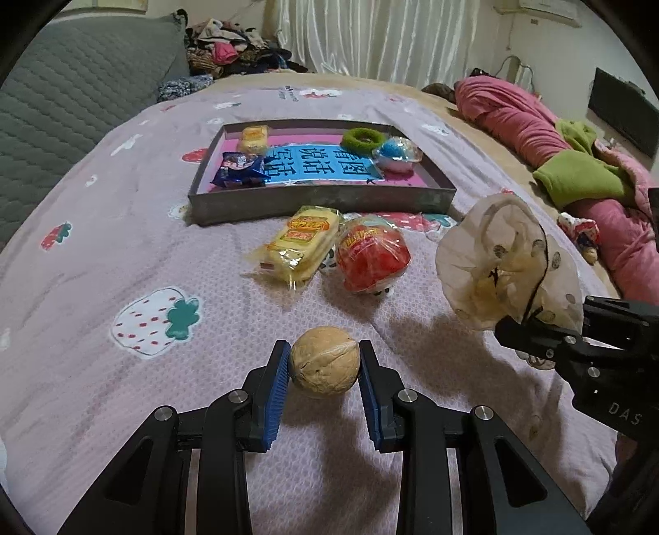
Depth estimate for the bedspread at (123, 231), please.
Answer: 21.0 cm
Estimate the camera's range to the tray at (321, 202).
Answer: 24.8 cm
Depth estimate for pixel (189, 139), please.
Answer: 36.3 cm
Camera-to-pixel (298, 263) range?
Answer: 17.6 cm
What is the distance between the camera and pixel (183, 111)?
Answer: 47.9 cm
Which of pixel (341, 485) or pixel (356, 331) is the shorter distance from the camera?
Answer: Pixel (341, 485)
